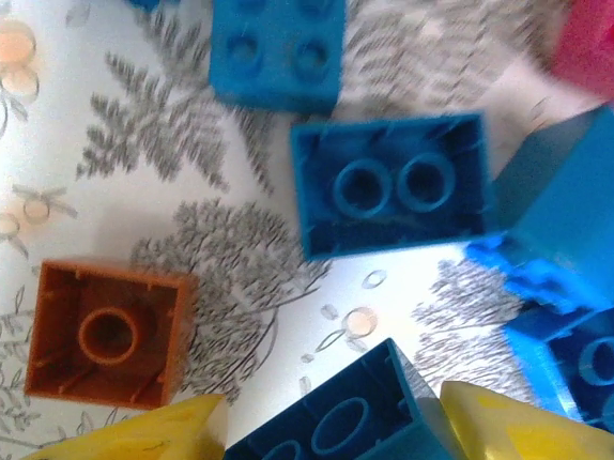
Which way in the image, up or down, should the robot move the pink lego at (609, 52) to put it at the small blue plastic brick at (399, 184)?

Down.

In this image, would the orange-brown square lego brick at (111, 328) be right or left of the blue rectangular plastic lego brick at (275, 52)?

Left.

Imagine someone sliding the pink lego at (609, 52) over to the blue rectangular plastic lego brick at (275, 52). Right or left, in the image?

Left.

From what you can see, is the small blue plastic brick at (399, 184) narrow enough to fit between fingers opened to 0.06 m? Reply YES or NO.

YES.

